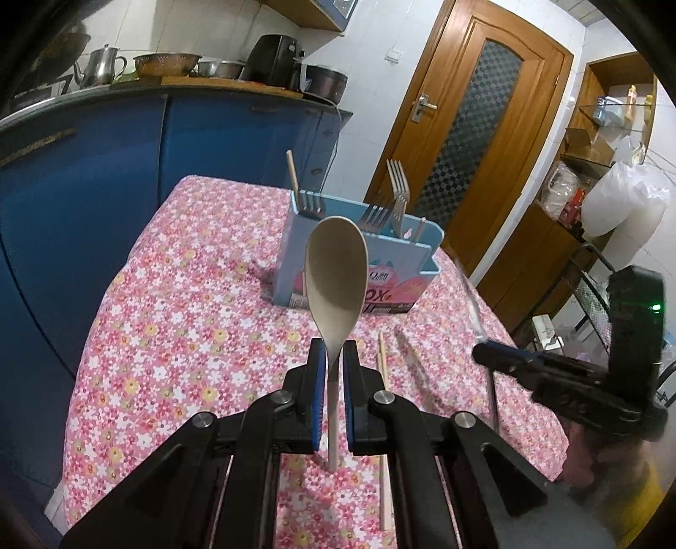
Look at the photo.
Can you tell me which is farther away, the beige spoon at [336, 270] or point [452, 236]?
Point [452, 236].
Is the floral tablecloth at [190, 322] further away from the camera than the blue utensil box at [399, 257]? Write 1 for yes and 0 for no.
0
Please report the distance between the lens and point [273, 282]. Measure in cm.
Approx. 29 cm.
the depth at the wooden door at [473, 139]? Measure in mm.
Approx. 1176 mm.
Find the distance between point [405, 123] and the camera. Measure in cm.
Approx. 124 cm.
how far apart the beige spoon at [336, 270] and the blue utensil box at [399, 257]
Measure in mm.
Approx. 164 mm.
